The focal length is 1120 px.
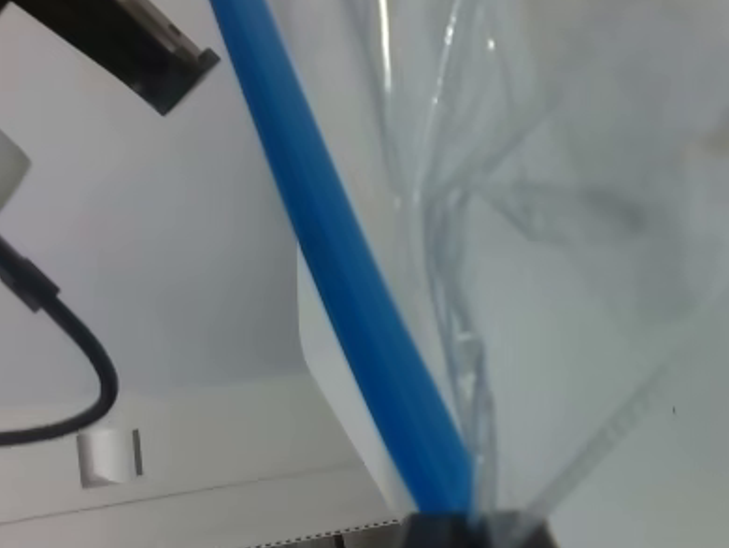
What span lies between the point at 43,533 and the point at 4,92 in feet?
2.34

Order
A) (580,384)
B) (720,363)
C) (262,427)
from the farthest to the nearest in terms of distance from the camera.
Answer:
(262,427) → (580,384) → (720,363)

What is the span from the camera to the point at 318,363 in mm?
729

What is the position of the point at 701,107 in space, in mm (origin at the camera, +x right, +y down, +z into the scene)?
(91, -45, 302)

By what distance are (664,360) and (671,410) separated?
1.5 cm

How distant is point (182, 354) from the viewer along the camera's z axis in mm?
795

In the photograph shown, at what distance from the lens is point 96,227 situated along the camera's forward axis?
2.379 ft

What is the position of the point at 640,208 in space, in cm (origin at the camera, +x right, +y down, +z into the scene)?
(8.3, -2.0, 33.6)

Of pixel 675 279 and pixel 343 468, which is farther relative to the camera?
pixel 343 468

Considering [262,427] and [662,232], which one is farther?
[262,427]

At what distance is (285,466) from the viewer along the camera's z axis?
4.203 ft

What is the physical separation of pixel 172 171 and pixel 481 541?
632mm

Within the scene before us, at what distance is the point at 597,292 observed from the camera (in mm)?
365

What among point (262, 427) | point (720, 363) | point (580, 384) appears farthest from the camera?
point (262, 427)

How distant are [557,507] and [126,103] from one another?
1.312 feet

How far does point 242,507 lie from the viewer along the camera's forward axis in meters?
1.29

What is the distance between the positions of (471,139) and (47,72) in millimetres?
317

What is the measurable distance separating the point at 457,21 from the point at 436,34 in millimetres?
20

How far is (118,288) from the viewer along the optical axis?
753 millimetres

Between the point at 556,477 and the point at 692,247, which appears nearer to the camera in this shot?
the point at 692,247

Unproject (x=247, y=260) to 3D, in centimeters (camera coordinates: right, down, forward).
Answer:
(-7.9, -0.9, 76.9)

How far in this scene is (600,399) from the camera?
1.212 ft

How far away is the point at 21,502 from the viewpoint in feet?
4.00
